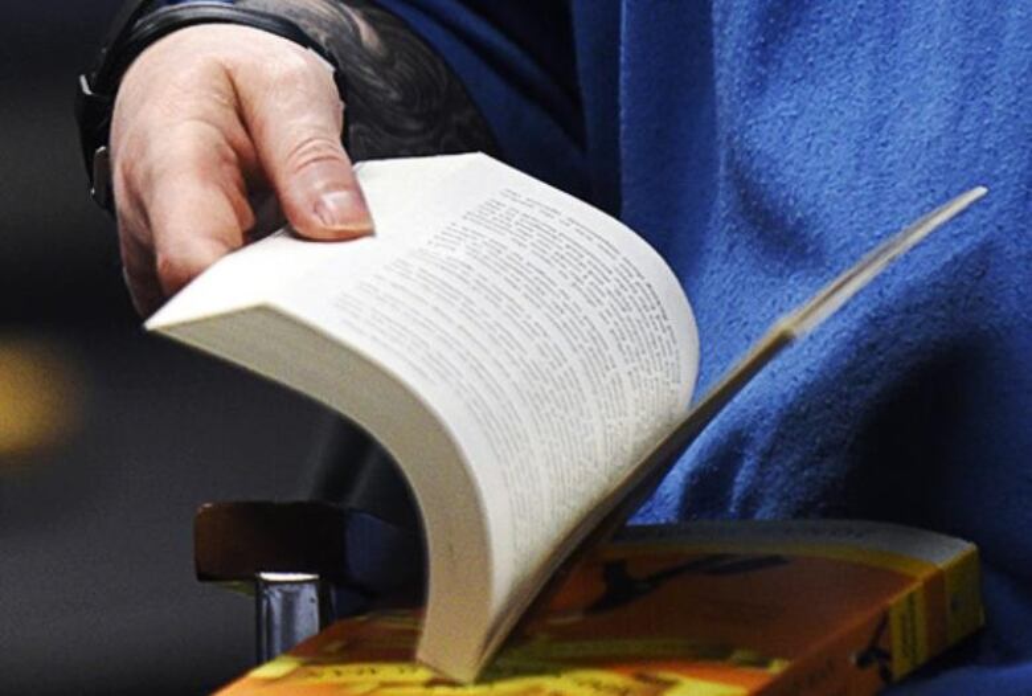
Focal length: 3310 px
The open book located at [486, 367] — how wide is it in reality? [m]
~0.165 meters
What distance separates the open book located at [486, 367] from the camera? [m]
~1.000 meters
